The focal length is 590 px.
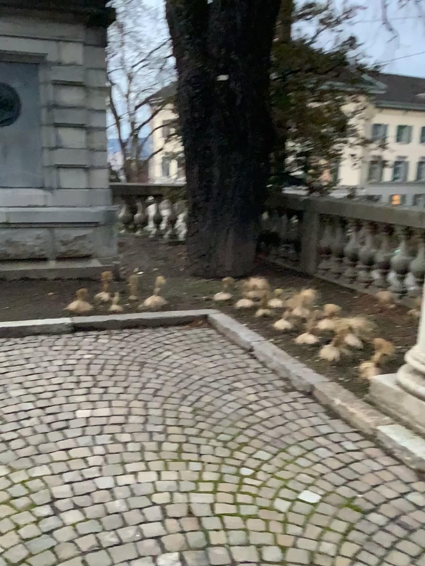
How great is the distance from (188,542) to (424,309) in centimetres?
181

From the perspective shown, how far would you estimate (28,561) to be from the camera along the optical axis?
2132 millimetres

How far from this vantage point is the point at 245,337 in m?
4.74

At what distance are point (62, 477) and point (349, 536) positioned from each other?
129cm

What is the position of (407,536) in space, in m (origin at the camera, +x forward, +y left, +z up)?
(2.44, -0.81, -1.05)

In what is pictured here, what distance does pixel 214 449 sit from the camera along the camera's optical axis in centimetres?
307

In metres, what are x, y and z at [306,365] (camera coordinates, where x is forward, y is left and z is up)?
(4.18, -0.66, -0.58)

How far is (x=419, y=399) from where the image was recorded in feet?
10.7

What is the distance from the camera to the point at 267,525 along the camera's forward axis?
2.44m

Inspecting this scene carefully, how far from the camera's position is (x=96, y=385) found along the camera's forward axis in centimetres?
381

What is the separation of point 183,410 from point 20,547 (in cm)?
144

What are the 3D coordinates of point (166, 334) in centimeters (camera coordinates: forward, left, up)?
(492, 38, -43)

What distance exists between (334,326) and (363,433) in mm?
1286

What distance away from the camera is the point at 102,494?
259 cm

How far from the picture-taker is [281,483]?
2.78 meters

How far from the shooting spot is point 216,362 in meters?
4.33
